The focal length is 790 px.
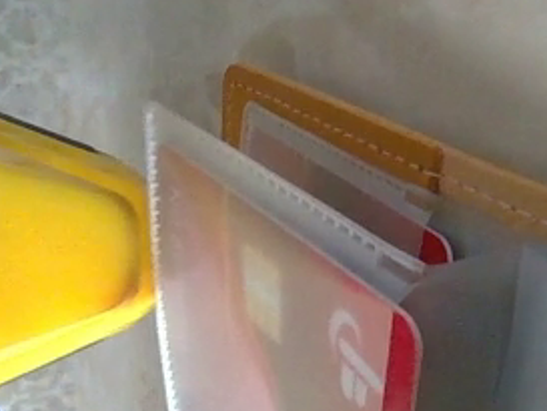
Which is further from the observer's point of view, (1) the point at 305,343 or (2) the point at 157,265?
(2) the point at 157,265

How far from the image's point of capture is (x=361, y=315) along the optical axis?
8.4cm

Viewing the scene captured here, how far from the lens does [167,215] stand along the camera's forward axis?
0.116 m

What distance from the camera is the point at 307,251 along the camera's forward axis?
0.293ft

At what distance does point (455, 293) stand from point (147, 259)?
0.055m

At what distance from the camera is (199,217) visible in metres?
0.107

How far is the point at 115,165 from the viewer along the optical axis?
0.139m

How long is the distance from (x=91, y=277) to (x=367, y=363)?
4.2 cm

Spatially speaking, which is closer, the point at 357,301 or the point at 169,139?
the point at 357,301

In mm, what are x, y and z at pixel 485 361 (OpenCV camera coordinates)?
(24, 17, 84)

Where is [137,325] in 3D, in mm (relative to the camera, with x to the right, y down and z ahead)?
(-37, 33, 221)

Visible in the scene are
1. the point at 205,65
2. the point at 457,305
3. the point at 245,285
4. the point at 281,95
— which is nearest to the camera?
the point at 457,305

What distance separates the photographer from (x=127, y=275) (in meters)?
0.111

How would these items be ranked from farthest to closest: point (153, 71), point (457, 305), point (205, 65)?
1. point (153, 71)
2. point (205, 65)
3. point (457, 305)

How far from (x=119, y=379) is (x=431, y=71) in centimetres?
16.8

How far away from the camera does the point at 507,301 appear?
3.26 inches

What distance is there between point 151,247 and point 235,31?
0.055 m

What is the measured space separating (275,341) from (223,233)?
15 millimetres

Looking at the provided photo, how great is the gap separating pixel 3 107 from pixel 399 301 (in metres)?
0.351

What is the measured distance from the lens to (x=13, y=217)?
4.09 inches

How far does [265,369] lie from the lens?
10.7cm

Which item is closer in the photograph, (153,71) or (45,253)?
(45,253)

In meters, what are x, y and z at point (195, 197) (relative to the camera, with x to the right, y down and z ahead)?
(-0.010, -0.001, 0.106)
